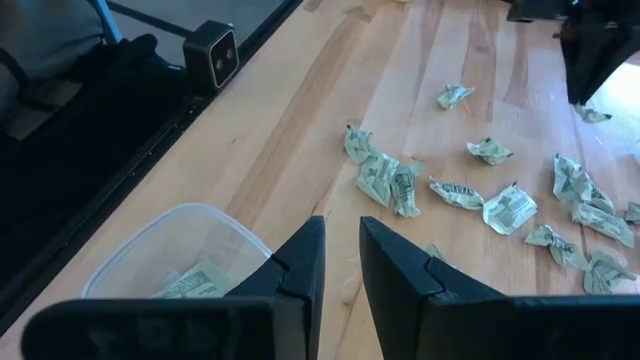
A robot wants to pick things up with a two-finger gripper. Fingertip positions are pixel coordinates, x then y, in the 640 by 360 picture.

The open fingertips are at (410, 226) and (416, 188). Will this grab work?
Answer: No

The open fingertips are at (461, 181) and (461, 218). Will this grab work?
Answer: Yes

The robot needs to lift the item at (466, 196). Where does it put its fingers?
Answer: [[459, 181], [459, 217]]

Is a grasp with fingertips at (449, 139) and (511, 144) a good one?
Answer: No

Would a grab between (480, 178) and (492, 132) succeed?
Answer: No

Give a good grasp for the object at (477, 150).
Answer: [[454, 152], [517, 155]]

